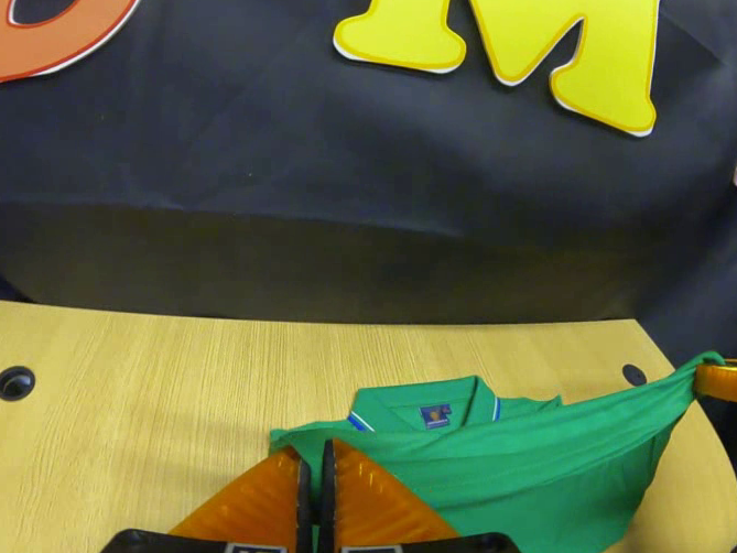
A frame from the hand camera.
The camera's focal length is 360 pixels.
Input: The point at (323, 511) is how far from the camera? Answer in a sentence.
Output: It's 8.7 cm away.
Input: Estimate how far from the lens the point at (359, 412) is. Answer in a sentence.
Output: I'd estimate 32.4 cm.
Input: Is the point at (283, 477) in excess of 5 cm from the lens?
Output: yes
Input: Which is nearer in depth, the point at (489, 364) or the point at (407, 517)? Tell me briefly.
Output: The point at (407, 517).
